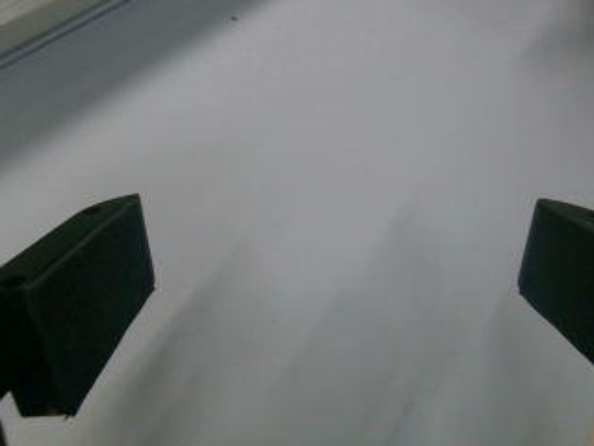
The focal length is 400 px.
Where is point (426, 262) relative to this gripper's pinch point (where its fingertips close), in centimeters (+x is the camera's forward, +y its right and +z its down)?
(2.1, 3.0, 1.1)

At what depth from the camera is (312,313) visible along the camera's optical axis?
4.80 inches

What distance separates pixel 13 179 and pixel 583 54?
256mm

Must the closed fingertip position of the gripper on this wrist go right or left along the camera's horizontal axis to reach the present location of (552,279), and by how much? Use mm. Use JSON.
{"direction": "right", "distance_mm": 41}

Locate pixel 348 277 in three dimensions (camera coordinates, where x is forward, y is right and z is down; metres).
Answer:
(0.128, 0.016, 0.017)

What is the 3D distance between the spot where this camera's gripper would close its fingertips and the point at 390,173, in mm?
50

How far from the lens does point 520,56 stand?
19.1 centimetres

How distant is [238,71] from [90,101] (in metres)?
0.06

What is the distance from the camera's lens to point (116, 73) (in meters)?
0.17

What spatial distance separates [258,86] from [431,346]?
120 millimetres

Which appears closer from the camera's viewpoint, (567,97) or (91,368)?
(91,368)

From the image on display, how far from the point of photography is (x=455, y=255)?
0.14m

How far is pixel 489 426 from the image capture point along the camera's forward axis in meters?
0.11

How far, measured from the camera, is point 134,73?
0.17m

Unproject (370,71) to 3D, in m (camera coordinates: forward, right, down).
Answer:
(0.178, 0.033, -0.067)

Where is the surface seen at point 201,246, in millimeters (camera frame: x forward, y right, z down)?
(131, -31, 7)

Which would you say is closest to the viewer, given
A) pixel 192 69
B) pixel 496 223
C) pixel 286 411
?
pixel 286 411

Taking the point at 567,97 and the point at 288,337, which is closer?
the point at 288,337

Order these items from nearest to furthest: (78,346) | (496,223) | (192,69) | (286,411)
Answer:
(78,346) → (286,411) → (496,223) → (192,69)

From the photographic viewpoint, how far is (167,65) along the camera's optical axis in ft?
0.56

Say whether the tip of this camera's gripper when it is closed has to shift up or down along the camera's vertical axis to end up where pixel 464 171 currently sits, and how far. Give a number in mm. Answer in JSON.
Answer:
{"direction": "up", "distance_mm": 22}

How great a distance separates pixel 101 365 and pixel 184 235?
0.06 meters

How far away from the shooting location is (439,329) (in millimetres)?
122

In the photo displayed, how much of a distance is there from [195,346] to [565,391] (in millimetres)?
108

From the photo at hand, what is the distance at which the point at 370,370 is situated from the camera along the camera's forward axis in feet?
0.38

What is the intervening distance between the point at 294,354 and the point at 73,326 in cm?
6.4

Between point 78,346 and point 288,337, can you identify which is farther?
point 288,337
